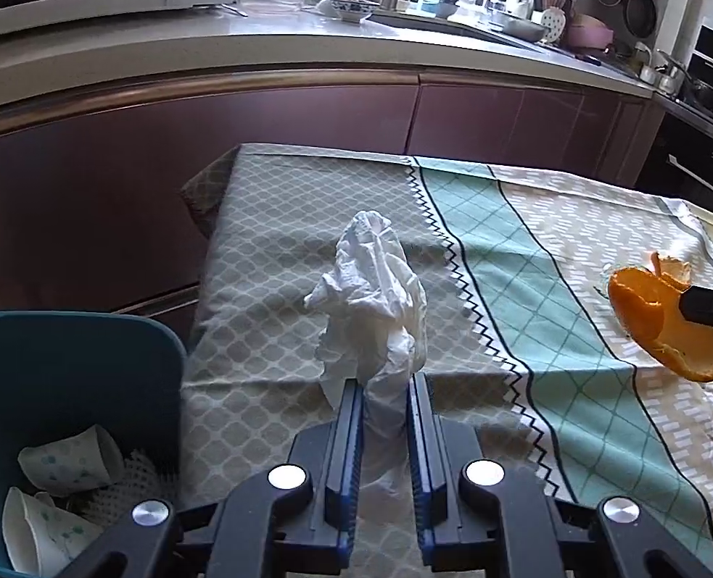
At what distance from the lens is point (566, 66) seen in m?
0.93

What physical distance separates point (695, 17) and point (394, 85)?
6.744ft

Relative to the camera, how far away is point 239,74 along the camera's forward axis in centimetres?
49.3

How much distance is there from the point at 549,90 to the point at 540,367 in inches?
37.42

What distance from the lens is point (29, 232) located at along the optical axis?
432 mm

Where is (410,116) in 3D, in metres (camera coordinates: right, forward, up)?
(0.091, 0.718, 0.294)

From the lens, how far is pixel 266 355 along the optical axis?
0.716ft

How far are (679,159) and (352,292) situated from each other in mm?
1905

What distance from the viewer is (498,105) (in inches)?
33.26

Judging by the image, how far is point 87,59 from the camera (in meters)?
0.36

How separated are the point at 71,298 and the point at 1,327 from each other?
11.87 inches

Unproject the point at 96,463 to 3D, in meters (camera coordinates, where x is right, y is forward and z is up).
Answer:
(-0.217, 0.306, -0.146)

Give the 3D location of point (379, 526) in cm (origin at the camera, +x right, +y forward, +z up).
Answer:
(0.8, 15.9, -9.4)

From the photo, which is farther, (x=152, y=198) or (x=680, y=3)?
(x=680, y=3)

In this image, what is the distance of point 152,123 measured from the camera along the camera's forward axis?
45.9 cm

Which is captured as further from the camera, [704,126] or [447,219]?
[704,126]

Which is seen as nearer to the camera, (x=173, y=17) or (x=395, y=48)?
(x=173, y=17)

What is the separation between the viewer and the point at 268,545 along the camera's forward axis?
0.06 meters

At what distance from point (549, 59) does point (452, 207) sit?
0.86m

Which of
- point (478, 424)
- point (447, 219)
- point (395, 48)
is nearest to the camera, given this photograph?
point (478, 424)

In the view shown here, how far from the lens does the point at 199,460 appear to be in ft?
0.55

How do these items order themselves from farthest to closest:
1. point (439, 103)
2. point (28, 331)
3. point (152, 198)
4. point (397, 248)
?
1. point (439, 103)
2. point (152, 198)
3. point (28, 331)
4. point (397, 248)

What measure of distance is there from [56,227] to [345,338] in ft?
1.63
